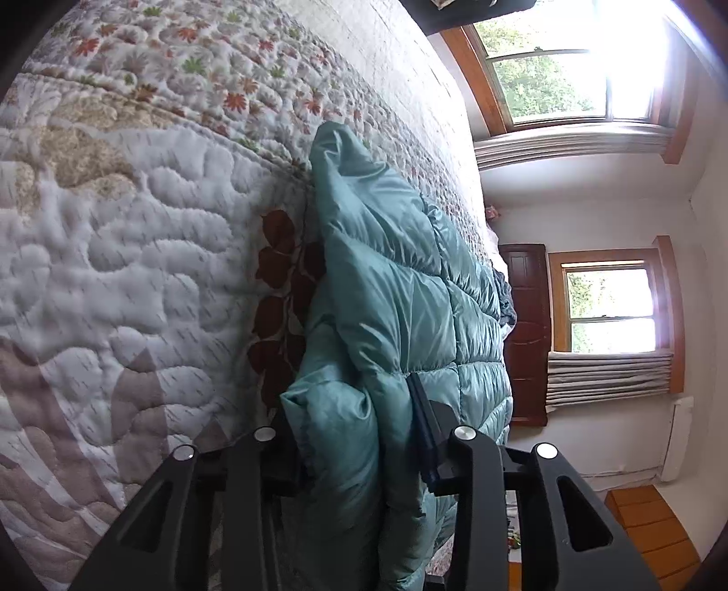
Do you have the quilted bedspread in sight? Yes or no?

Yes

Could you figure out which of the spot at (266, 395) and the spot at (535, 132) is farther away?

The spot at (535, 132)

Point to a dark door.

(523, 328)

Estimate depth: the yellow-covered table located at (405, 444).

Not found

